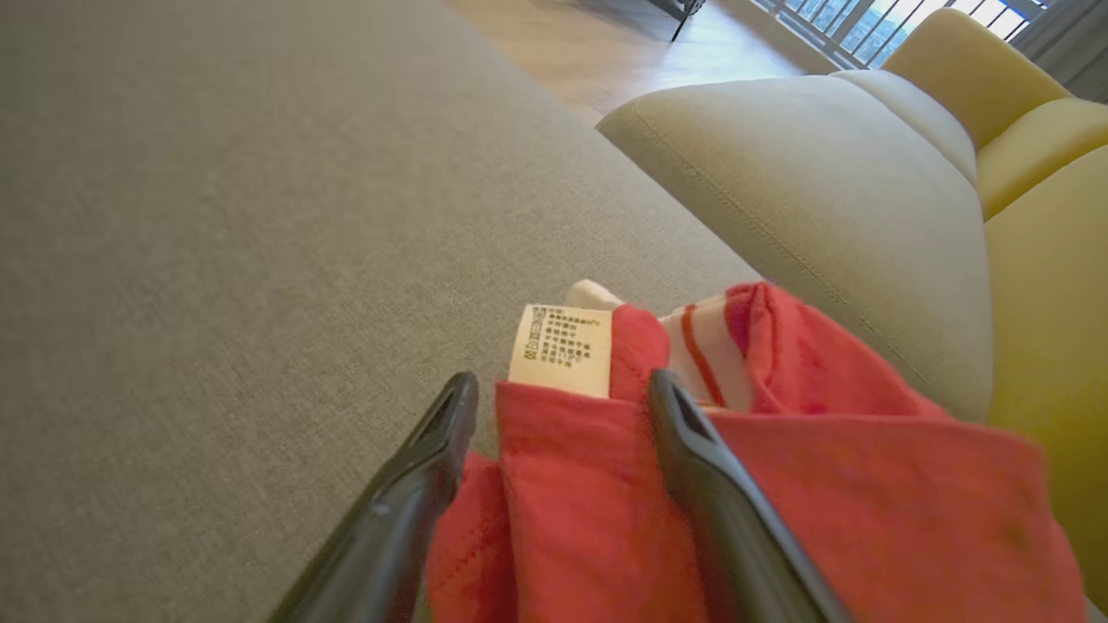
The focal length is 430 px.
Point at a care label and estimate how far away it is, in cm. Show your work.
Location: (559, 345)
Opposite edges: (514, 342), (610, 354)
Apparent size = √((610 − 514)² + (354 − 342)²) = 97 px
True size ≈ 2.6 cm
Distance = focal length × true size / apparent size = 430 × 2.6 / 97 = 11.5 cm
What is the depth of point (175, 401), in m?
0.123
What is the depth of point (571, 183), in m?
0.263
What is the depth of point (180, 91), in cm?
18.7
